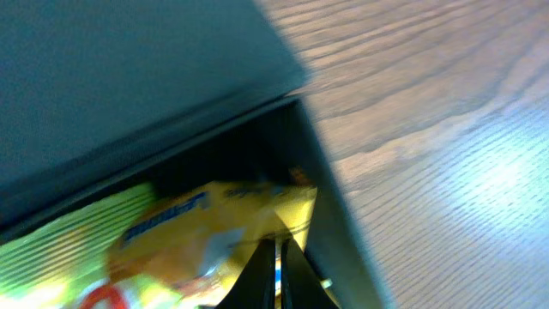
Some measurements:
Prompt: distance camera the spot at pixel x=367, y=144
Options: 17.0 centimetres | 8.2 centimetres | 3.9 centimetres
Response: 17.0 centimetres

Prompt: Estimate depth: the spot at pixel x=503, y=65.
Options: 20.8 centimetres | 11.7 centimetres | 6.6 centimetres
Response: 20.8 centimetres

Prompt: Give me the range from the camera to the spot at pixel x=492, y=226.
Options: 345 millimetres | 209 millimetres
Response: 209 millimetres

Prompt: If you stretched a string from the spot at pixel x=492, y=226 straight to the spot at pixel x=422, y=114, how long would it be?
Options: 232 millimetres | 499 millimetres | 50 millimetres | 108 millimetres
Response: 108 millimetres

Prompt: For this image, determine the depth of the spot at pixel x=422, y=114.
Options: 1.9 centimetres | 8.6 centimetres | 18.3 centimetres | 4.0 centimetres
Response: 18.3 centimetres

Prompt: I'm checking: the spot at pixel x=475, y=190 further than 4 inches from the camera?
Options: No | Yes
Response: Yes

